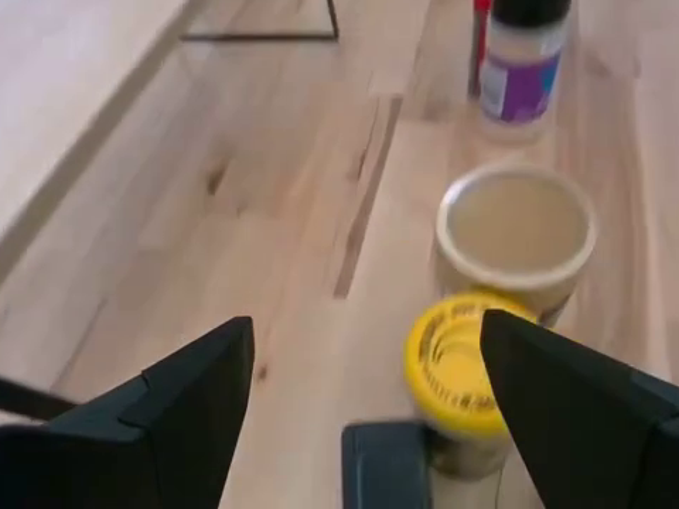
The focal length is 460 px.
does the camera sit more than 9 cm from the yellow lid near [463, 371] yes
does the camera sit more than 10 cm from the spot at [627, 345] yes
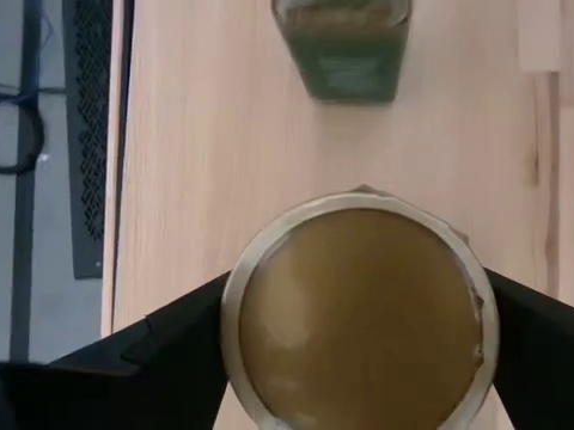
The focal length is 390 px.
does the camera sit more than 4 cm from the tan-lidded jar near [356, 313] yes
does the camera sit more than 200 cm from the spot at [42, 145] no
